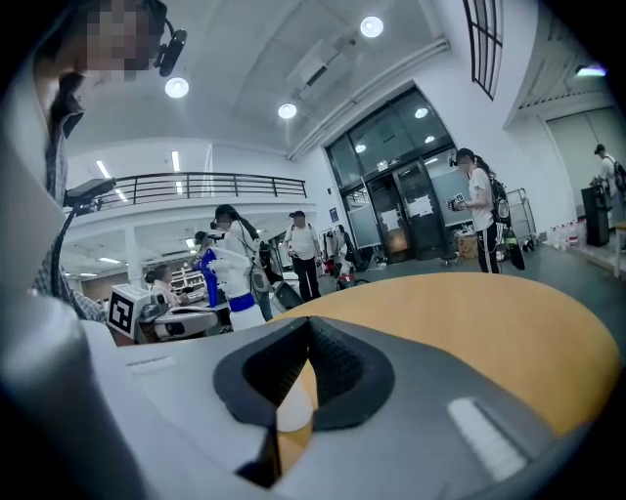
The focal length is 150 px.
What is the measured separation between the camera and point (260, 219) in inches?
148.77

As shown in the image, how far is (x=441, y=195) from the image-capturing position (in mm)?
2331

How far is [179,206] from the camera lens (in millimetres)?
2291

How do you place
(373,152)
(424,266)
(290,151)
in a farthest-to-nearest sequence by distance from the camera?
(290,151), (373,152), (424,266)

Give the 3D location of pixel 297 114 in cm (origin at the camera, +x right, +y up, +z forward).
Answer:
(-42.8, 350.8, 314.6)

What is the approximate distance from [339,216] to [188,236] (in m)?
4.267

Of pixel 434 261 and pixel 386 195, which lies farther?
pixel 386 195

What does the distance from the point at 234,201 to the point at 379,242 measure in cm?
347.9

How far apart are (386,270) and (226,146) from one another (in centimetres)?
496.1

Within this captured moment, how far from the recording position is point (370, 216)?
11.374ft

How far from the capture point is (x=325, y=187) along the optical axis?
3.868 metres

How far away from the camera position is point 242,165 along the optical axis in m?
3.306

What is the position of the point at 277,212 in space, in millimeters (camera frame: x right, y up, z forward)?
(-926, 861, 3620)

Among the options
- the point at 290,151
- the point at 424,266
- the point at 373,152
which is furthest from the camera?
the point at 290,151

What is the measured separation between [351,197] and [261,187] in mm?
2360

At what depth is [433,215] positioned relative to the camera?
250.5 centimetres

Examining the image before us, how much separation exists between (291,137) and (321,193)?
2.041m

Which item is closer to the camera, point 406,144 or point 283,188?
point 406,144

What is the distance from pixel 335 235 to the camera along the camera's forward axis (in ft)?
12.010

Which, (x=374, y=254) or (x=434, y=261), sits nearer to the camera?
(x=434, y=261)

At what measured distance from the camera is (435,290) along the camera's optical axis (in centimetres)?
36.7

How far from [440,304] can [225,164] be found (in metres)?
4.336

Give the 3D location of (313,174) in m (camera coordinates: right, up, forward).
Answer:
(-0.014, 2.094, 4.031)
